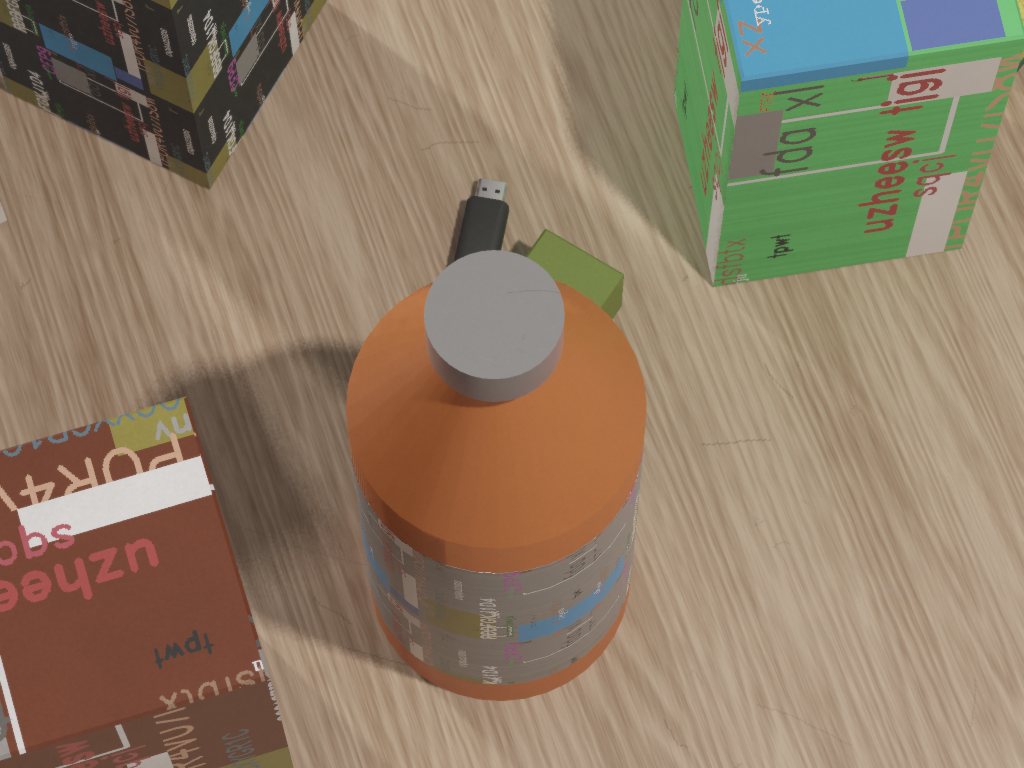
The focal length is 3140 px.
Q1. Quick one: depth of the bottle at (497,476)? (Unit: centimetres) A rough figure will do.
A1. 69 centimetres.

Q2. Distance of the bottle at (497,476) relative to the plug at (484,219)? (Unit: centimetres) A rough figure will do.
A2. 18 centimetres.

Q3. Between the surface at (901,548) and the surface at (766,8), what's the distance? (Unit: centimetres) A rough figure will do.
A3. 16 centimetres.

